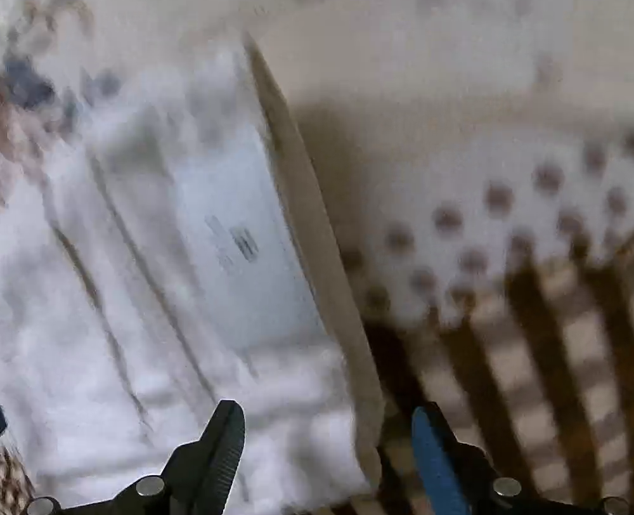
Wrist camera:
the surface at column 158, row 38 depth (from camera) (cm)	18.2
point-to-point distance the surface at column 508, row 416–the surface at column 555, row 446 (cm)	2.8
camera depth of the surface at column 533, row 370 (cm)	13.1
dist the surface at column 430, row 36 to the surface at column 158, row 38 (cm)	14.5
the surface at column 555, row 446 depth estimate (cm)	12.9
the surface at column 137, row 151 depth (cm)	13.5
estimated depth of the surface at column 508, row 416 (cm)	13.7
